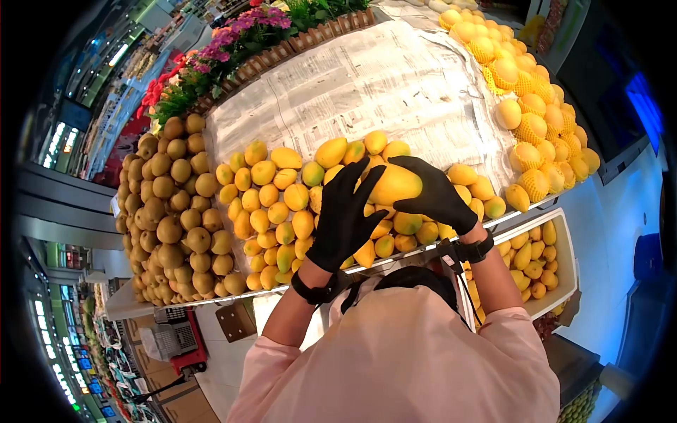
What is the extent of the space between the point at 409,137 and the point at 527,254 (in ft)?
2.053

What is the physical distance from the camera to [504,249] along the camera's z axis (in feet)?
2.150

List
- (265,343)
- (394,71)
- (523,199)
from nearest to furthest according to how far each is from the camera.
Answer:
(265,343), (523,199), (394,71)

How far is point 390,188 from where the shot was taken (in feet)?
1.098

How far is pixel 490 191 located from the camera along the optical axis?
1.703ft

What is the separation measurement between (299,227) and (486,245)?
0.475m

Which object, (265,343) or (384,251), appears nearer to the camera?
(265,343)

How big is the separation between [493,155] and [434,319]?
0.550 m

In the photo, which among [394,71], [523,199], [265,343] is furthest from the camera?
[394,71]

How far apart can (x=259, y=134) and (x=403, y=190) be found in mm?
536

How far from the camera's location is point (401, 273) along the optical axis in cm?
57.8

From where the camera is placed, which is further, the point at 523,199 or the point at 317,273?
the point at 523,199

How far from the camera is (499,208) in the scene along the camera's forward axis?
1.591 feet

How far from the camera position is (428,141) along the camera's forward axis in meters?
0.584

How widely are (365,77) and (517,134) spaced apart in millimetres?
523

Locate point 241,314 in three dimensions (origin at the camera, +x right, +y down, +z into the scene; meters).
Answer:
(-1.017, 0.899, 1.788)

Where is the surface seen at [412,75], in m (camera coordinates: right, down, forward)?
(0.198, -0.445, 0.533)

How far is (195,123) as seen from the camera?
23.69 inches

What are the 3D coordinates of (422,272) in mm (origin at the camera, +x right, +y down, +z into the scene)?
(194, 133, 535)

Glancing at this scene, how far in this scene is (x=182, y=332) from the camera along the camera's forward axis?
185.7cm

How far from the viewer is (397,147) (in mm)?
536

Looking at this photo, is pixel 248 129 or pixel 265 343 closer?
pixel 265 343

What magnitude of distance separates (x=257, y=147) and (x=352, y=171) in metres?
0.384
